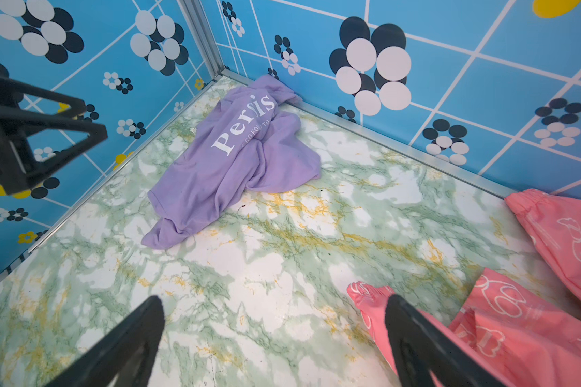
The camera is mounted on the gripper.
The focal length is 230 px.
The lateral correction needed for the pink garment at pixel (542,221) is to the right.
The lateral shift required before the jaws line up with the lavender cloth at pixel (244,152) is 5 centimeters left.
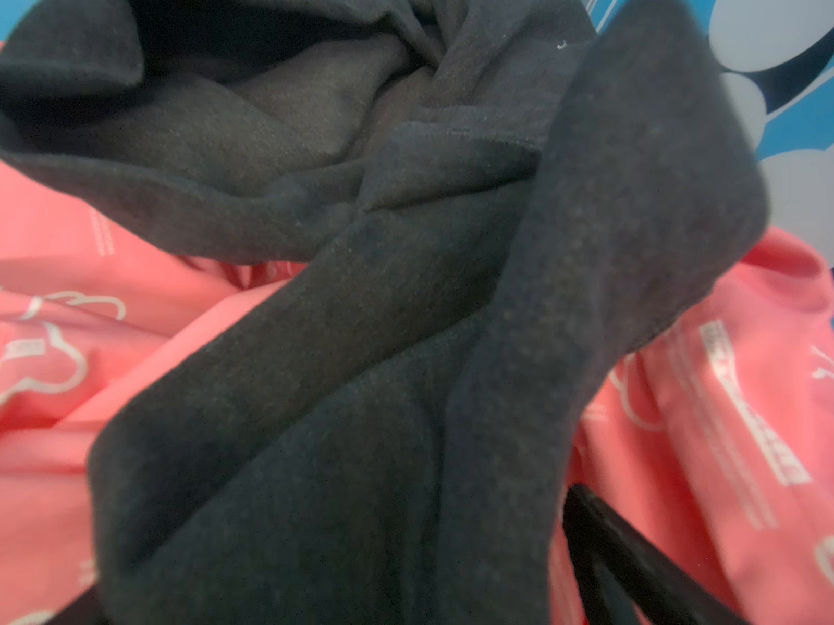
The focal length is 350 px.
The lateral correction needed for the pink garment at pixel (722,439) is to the right.
